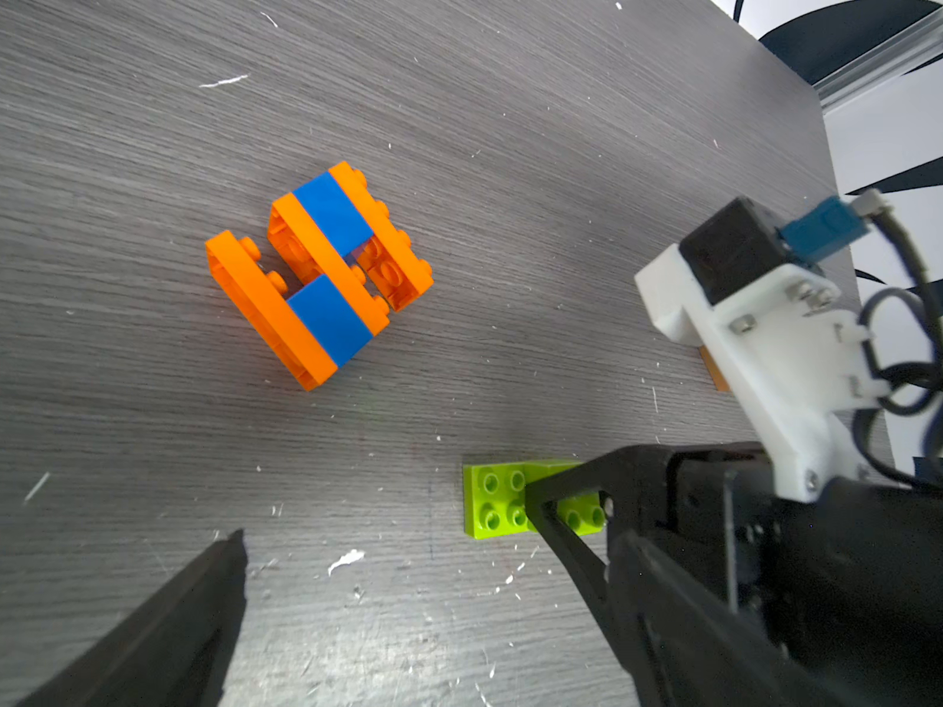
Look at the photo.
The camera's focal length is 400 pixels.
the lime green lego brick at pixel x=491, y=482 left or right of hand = Right.
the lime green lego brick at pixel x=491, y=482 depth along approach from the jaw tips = 8 cm.
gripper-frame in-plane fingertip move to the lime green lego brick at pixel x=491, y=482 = Right by 4 cm, then down by 6 cm.
